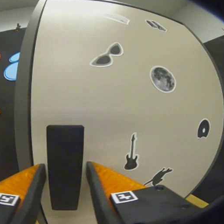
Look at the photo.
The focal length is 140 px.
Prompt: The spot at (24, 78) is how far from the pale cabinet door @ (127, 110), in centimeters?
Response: It's about 12.6 cm.

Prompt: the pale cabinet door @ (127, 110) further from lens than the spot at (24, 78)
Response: yes

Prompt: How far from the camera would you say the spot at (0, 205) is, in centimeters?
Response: It's about 4.4 cm away.

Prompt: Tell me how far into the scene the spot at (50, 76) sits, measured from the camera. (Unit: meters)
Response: Depth: 0.144 m.

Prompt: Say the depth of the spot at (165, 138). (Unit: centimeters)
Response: 19.2 cm, roughly.

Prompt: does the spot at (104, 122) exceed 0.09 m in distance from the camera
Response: yes

